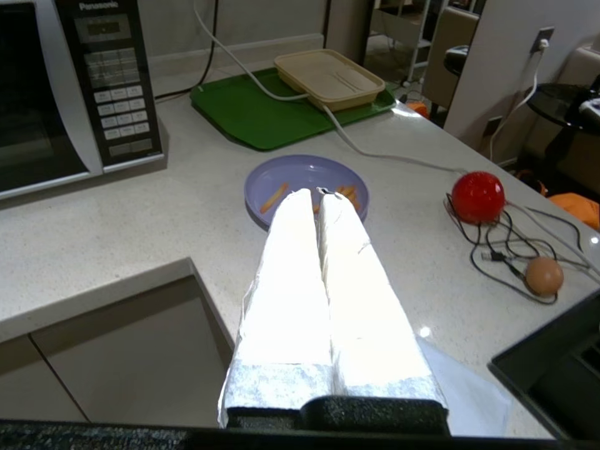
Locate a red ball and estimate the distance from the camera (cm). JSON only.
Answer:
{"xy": [477, 196], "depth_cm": 63.8}

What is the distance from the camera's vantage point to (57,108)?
0.524 m

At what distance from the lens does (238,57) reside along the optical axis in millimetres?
1049

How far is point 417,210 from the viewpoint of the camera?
2.252ft

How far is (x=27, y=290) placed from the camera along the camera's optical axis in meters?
0.511

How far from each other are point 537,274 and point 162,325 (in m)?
0.541

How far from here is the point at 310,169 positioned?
0.718m

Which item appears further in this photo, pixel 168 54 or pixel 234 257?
pixel 168 54

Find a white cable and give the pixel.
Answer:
[351, 144]

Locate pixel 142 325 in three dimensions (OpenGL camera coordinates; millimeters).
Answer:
(-231, -147, -574)

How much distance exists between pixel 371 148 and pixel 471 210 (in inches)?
9.84

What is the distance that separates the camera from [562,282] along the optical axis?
56.4 centimetres

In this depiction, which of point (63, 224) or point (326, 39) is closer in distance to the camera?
point (63, 224)

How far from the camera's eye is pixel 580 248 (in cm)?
66.5

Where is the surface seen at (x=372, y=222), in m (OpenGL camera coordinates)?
(0.115, 0.004, -0.657)

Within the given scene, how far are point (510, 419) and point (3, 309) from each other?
0.619 metres

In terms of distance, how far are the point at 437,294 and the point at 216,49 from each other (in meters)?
0.794

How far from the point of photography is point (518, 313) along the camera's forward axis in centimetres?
57.8

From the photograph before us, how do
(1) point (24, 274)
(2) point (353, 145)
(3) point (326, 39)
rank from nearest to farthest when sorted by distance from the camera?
1. (1) point (24, 274)
2. (2) point (353, 145)
3. (3) point (326, 39)

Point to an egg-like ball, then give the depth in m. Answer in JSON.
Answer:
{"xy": [544, 275], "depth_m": 0.561}
